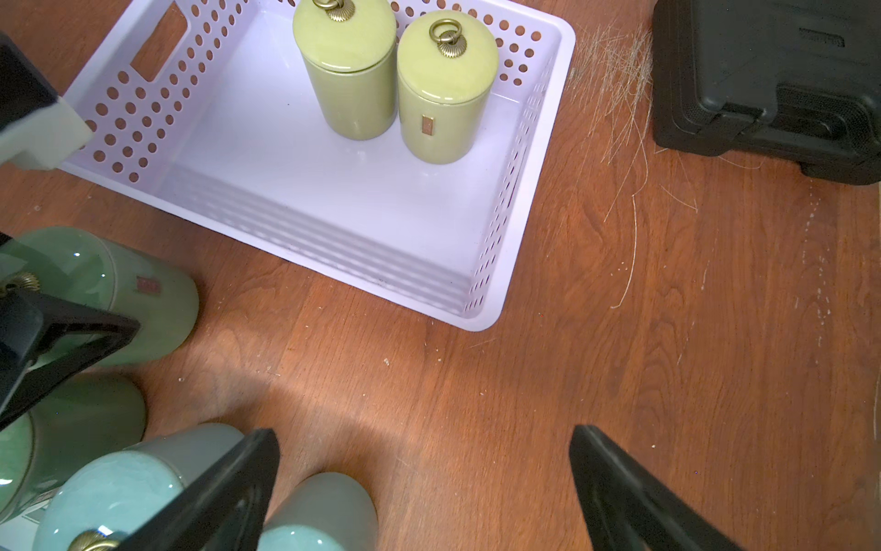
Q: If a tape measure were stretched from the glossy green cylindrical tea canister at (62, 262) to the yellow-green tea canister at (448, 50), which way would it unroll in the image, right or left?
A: right
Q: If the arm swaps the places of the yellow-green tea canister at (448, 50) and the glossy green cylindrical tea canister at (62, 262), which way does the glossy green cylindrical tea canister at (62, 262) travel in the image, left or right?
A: right
